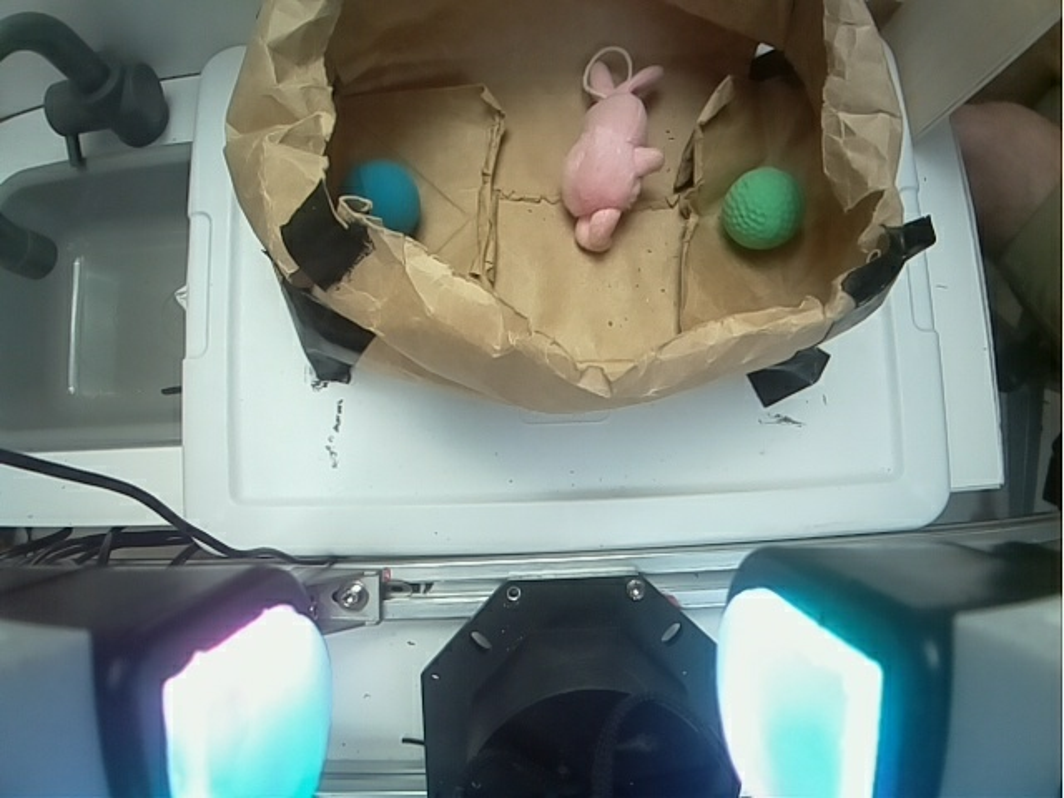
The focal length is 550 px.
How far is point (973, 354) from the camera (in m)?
0.290
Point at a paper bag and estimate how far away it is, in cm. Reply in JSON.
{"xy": [459, 90], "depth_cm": 29.7}
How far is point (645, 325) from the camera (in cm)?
29.7
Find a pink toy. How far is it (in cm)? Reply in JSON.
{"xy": [610, 158], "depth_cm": 26.8}
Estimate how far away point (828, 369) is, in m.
0.291
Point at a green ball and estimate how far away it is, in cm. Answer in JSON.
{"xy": [762, 215], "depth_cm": 26.5}
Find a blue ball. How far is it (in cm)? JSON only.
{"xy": [386, 183], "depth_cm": 27.8}
